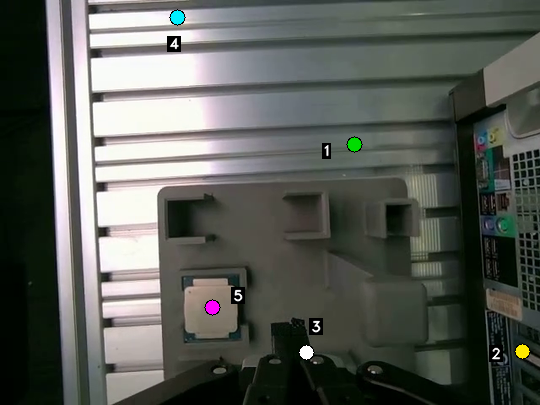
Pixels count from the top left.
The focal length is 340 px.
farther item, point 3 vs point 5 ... point 5
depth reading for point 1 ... 30.0 centimetres
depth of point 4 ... 29.9 centimetres
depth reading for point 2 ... 26.4 centimetres
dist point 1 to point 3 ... 21.3 centimetres
